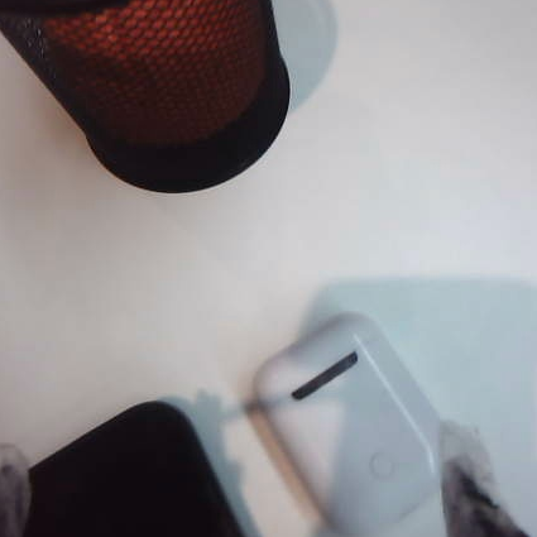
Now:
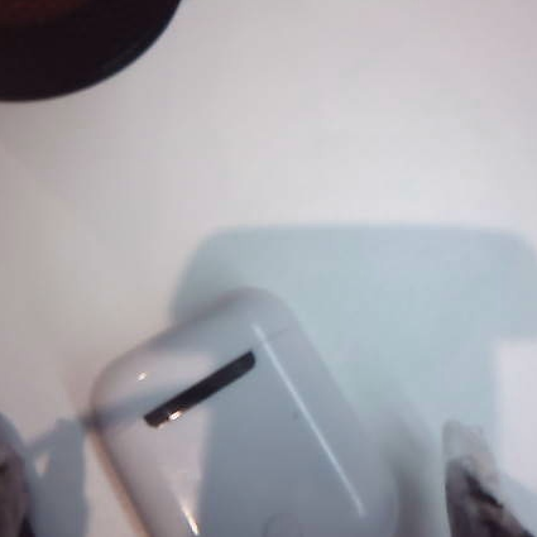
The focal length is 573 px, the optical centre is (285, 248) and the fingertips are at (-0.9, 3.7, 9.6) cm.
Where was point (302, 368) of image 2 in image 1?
[388, 363]
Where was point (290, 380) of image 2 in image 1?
[380, 370]
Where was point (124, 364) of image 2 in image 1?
[272, 363]
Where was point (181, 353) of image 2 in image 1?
[309, 355]
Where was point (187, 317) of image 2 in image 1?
[310, 333]
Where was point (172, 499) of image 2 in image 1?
[311, 447]
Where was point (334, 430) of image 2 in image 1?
[411, 403]
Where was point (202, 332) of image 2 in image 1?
[321, 342]
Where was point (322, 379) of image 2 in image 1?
[401, 369]
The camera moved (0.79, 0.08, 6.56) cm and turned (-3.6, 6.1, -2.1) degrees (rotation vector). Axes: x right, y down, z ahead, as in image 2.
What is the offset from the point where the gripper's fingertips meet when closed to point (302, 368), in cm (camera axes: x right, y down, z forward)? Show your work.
Same point in image 1: (388, 363)
Lens distortion: small
Without the rotation = (388, 363) rotated by (3.6, -6.1, 2.1) degrees = (322, 327)
Disparity in y = 327 - 368 = -41 px
Pixels from centre = 327 - 248 = 79 px
Depth = (focal length * move down - pixels from centre * move ahead) / disparity = (573 * 0.08 - 79 * 6.56) / (-41) = (45.84 - 518.24) / (-41) = -472.4 / (-41) = 11.5 cm
Right of the camera = (x - centre x) * depth / focal length = (302 - 285) * 11.5 / 573 = 0.3 cm
Down from the camera = (y - centre y) * depth / focal length = (368 - 248) * 11.5 / 573 = 2.4 cm
Offset = (right, down, depth) - fingertips = (0.3, 2.4, 11.5) - (-0.9, 3.7, 9.6) = (1.2, -1.3, 1.9) cm
Between the fingers? no
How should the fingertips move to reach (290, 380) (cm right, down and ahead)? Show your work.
Same point in image 1: (380, 370)
Lens distortion: small
Without the rotation = (380, 370) rotated by (3.6, -6.1, 2.1) degrees = (314, 334)
Disparity in y = 334 - 380 = -46 px
Pixels from centre = 334 - 248 = 86 px
Depth = (focal length * move down - pixels from centre * move ahead) / disparity = (573 * 0.08 - 86 * 6.56) / (-46) = (45.84 - 564.16) / (-46) = -518.32 / (-46) = 11.3 cm
Right of the camera = (x - centre x) * depth / focal length = (290 - 285) * 11.3 / 573 = 0.1 cm
Down from the camera = (y - centre y) * depth / focal length = (380 - 248) * 11.3 / 573 = 2.6 cm
Offset = (right, down, depth) - fingertips = (0.1, 2.6, 11.3) - (-0.9, 3.7, 9.6) = (1.0, -1.1, 1.7) cm
Between the fingers? no
